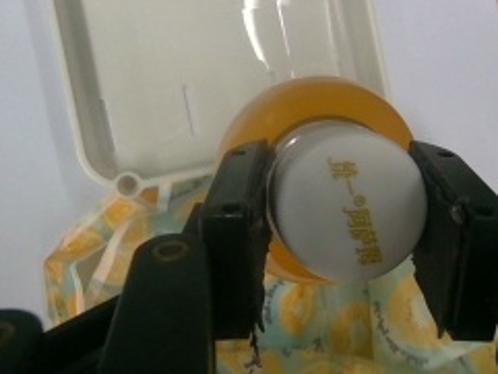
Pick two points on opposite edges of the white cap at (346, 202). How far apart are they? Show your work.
Physical size ≈ 3.1 cm
Edge pixels: (271, 202), (424, 202)
Apparent size = 424 - 271 = 153 px
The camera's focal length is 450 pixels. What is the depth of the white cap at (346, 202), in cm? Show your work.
Distance from the camera = focal length × physical size / apparent size = 450 × 3.1 / 153 = 9.1 cm
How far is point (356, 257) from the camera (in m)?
0.091
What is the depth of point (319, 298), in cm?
32.4
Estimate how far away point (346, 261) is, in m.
0.092
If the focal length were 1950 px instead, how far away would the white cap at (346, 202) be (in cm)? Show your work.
Distance from the camera = focal length × physical size / apparent size = 1950 × 3.1 / 153 = 39.5 cm
